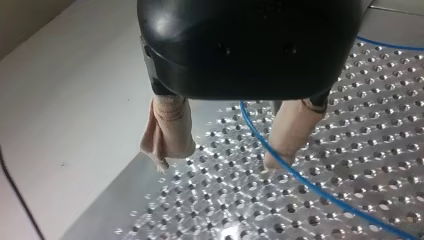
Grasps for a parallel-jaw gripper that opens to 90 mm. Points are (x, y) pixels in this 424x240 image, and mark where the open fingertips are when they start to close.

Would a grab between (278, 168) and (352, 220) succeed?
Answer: Yes

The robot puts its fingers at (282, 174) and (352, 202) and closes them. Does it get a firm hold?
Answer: Yes

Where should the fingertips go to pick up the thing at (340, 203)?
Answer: [[265, 179], [369, 196]]

